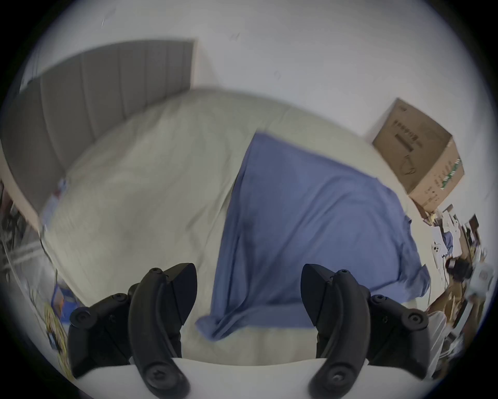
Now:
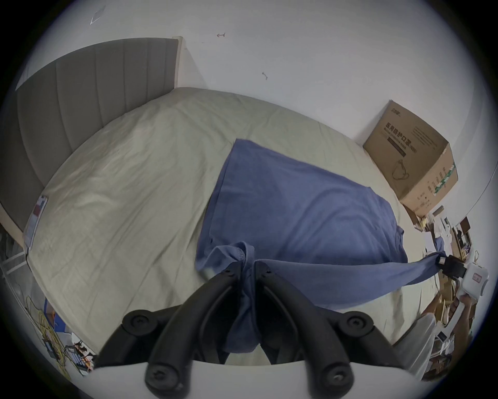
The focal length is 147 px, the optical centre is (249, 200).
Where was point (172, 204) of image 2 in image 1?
[203, 182]
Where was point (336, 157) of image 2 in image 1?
[345, 151]
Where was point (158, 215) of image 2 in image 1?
[189, 190]
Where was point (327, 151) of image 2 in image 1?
[337, 145]
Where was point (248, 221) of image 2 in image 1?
[270, 197]
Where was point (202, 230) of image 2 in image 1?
[230, 202]
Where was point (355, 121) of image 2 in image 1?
[364, 119]
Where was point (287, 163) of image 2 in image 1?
[301, 153]
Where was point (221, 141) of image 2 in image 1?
[242, 133]
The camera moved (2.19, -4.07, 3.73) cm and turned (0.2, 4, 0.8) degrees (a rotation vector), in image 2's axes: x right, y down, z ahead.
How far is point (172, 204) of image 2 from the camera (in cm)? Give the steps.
Match in image 1: (203, 182)
Lens distortion: too large to triangulate
Depth ≈ 23.2 cm
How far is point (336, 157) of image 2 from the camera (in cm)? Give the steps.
Match in image 1: (345, 151)
Lens distortion: too large to triangulate
Depth ≈ 53.6 cm
